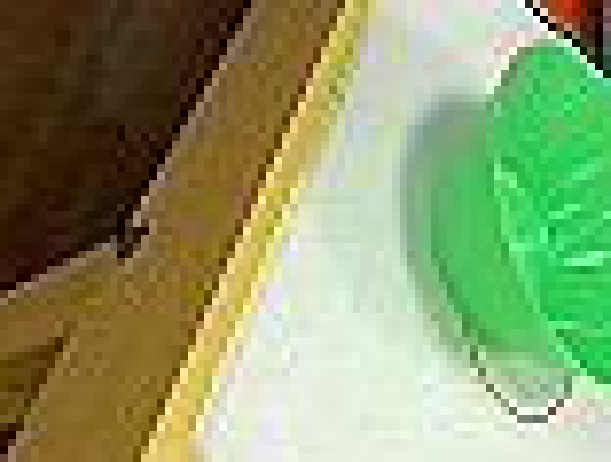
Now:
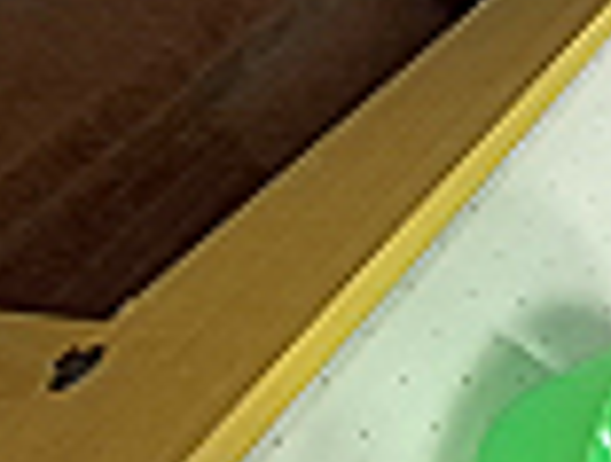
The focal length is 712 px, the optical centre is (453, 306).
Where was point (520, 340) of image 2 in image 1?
[430, 127]
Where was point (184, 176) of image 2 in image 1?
[90, 176]
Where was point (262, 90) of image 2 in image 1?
[127, 77]
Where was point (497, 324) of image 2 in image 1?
[410, 117]
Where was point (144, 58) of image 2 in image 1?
[10, 80]
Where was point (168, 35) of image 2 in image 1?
[22, 51]
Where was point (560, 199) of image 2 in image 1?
[422, 22]
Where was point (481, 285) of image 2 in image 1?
[389, 91]
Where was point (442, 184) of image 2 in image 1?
[337, 15]
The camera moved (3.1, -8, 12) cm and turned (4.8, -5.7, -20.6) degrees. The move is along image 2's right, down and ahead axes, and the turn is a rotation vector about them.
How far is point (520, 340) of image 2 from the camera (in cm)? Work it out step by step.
In image 1: (430, 127)
Lens distortion: small
Without the rotation = (430, 127) rotated by (-4.8, 5.7, 20.6) degrees = (553, 203)
Parallax in y = 203 − 340 = -137 px
Pixels from centre = 203 − 306 = -103 px
Depth = (focal length × move down − pixels from centre × move ahead) ÷ parallax = (712 × (-8) − (-103) × 12) ÷ (-137) = (-5696 − (-1236)) ÷ (-137) = -4460 ÷ (-137) = 32.6 cm
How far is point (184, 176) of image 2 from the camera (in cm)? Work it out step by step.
In image 1: (90, 176)
Lens distortion: small
Without the rotation = (90, 176) rotated by (-4.8, 5.7, 20.6) degrees = (233, 140)
Parallax in x = 233 − 184 = 49 px
Pixels from centre = 233 − 453 = -220 px
Depth = (focal length × move right − pixels from centre × move ahead) ÷ parallax = (712 × 3.1 − (-220) × 12) ÷ 49 = (2207.2 − (-2640)) ÷ 49 = 4847.2 ÷ 49 = 98.9 cm
